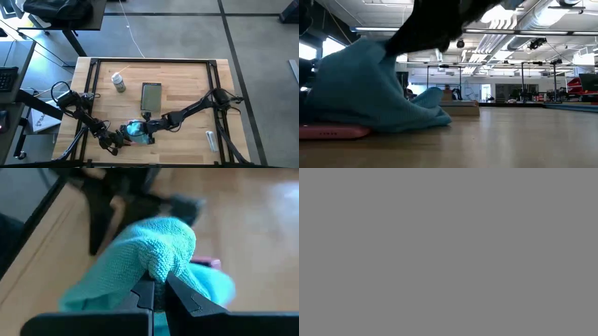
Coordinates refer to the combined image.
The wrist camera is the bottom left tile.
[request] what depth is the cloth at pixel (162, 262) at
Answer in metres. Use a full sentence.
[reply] The distance from the camera to the cloth at pixel (162, 262) is 0.092 metres.
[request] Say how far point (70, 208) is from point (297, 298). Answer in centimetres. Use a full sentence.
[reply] A string stretched from point (70, 208) to point (297, 298) would measure 34.4 centimetres.
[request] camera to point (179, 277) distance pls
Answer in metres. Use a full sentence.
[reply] Point (179, 277) has a depth from the camera of 0.103 metres.
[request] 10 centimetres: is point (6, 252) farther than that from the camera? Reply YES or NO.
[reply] YES
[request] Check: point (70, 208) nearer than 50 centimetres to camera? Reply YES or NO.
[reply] YES
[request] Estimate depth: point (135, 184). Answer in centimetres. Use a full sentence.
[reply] Relative to the camera, point (135, 184) sits at a depth of 17.7 centimetres.
